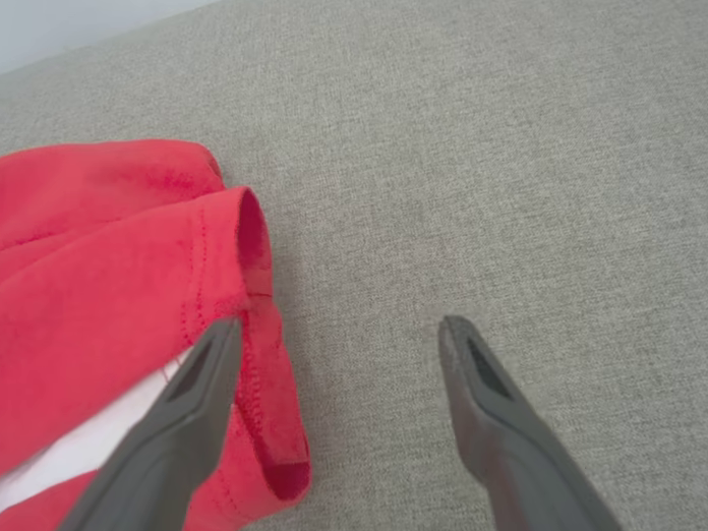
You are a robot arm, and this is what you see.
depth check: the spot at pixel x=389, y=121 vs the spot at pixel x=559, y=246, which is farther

Between the spot at pixel x=389, y=121 and the spot at pixel x=559, y=246, the object deeper in the scene is the spot at pixel x=389, y=121.

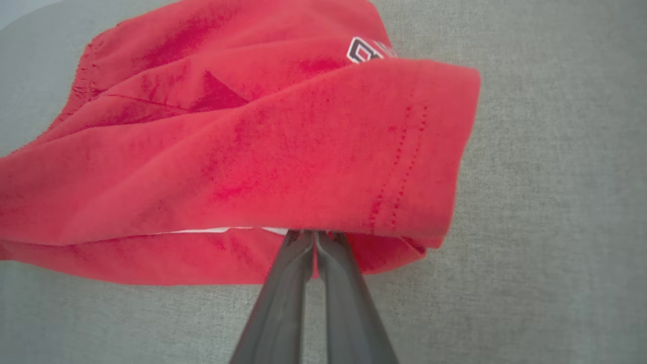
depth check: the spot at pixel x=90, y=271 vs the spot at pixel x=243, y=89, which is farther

Between the spot at pixel x=90, y=271 and the spot at pixel x=243, y=89, the object deeper in the scene is the spot at pixel x=90, y=271.

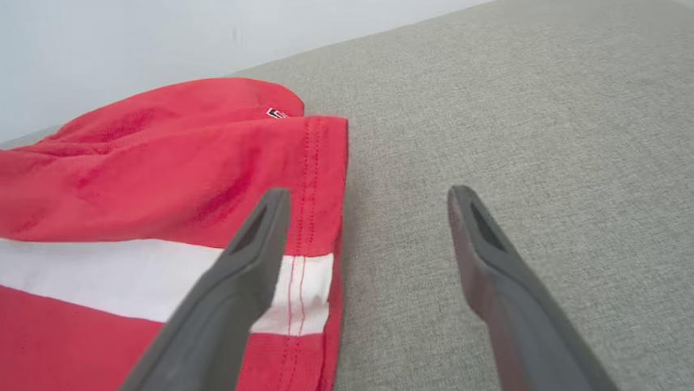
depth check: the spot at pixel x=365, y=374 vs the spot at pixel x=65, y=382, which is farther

Between the spot at pixel x=365, y=374 and the spot at pixel x=65, y=382, the object deeper in the scene is the spot at pixel x=65, y=382.

